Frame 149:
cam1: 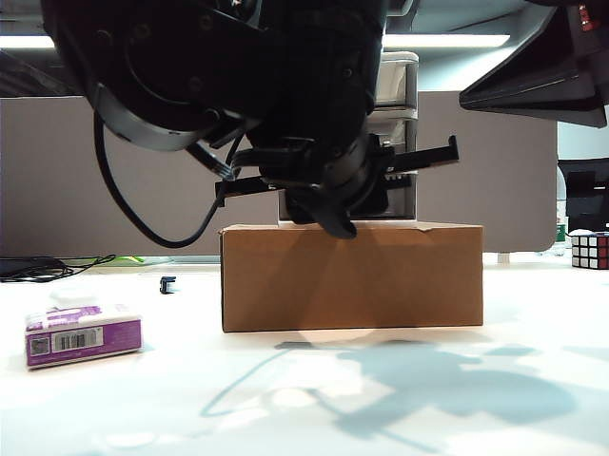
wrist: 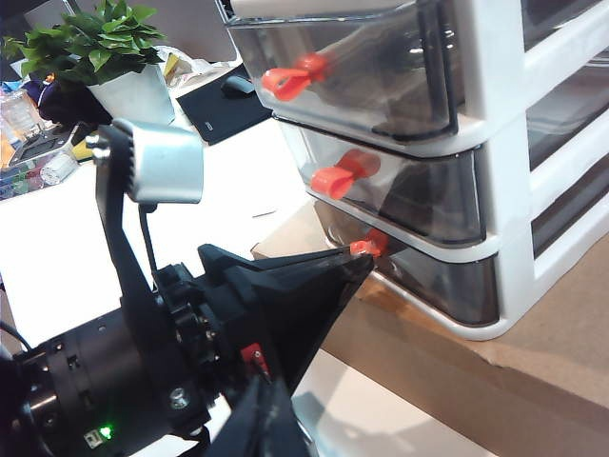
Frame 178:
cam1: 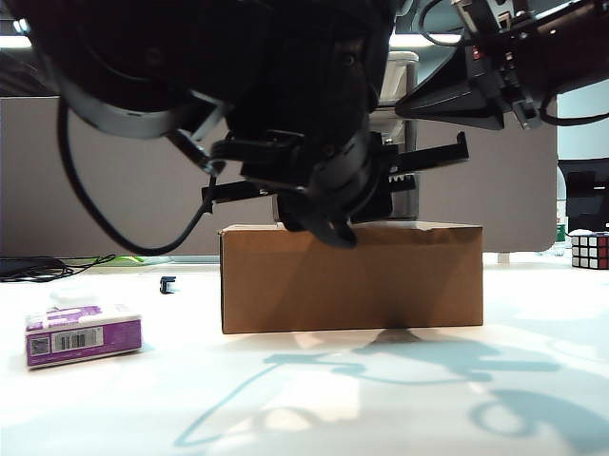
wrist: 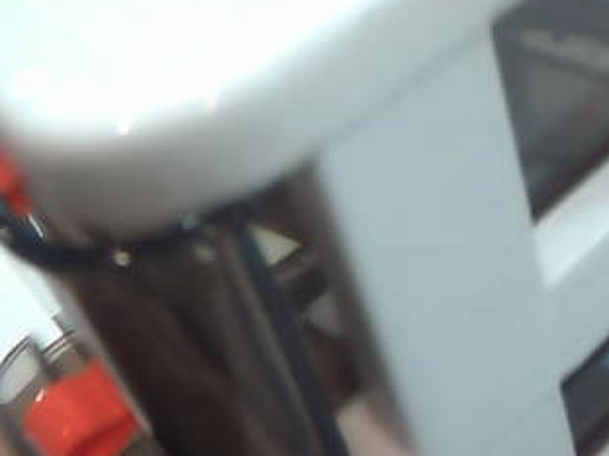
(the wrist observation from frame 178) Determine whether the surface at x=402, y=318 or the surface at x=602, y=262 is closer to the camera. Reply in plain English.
Comparing the surface at x=402, y=318 with the surface at x=602, y=262, the nearer to the camera is the surface at x=402, y=318.

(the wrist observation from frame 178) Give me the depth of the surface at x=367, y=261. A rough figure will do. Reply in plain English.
The surface at x=367, y=261 sits 3 in from the camera.

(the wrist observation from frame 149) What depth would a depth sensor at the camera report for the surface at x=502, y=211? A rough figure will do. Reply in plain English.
The surface at x=502, y=211 is at a depth of 6 in.

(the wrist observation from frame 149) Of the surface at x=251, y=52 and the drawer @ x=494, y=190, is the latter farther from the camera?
No

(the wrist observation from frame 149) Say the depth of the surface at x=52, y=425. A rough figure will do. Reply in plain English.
Measured from the camera, the surface at x=52, y=425 is 6 in away.

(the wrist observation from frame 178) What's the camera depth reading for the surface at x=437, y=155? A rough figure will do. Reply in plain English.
The surface at x=437, y=155 lies at roughly 3 in from the camera.

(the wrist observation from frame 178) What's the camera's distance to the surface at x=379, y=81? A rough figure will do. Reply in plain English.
The surface at x=379, y=81 lies at roughly 3 in from the camera.

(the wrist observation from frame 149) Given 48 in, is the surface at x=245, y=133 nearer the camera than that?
Yes

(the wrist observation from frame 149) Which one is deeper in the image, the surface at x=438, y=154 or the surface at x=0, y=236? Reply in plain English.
Of the surface at x=0, y=236 and the surface at x=438, y=154, the one sitting further away is the surface at x=0, y=236.

